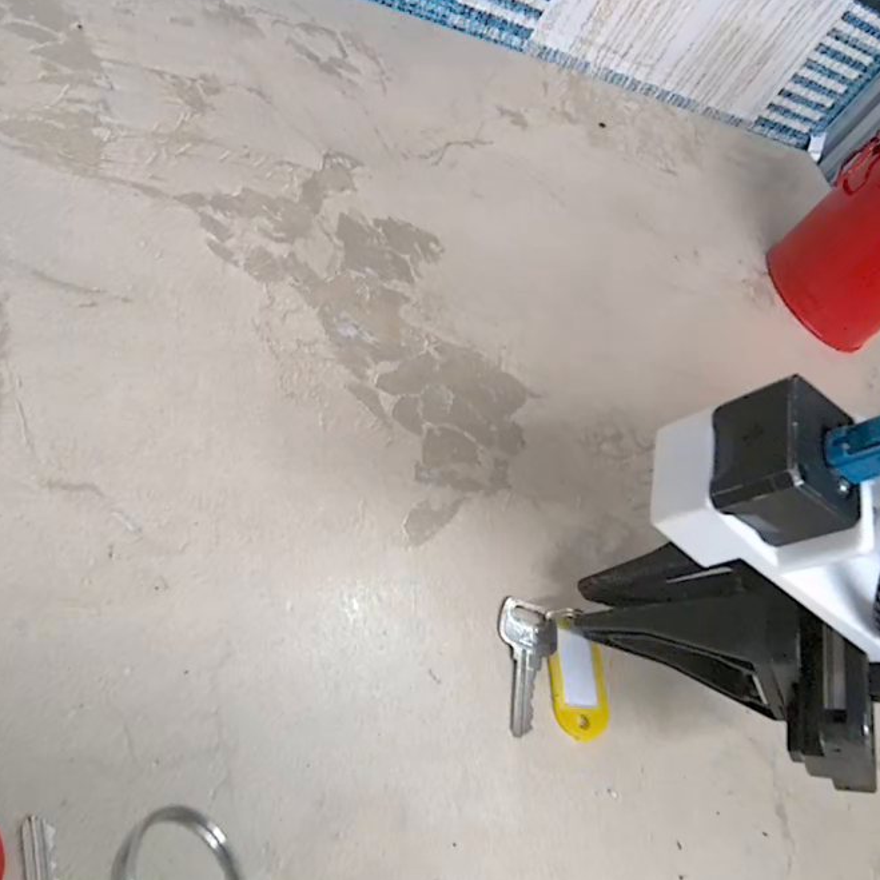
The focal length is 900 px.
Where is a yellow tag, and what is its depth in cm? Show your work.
Pixel: (578, 685)
Edge pixels: (571, 623), (584, 740)
Size in the image = sqrt((584 - 571)**2 + (740 - 623)**2) = 118 px
Actual size ~ 4.4 cm
Distance from the camera = focal length * actual size / size in the image = 900 * 4.4 / 118 = 33.6 cm
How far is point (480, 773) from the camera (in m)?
0.312
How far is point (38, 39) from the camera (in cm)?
38.2
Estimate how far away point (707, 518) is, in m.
0.237
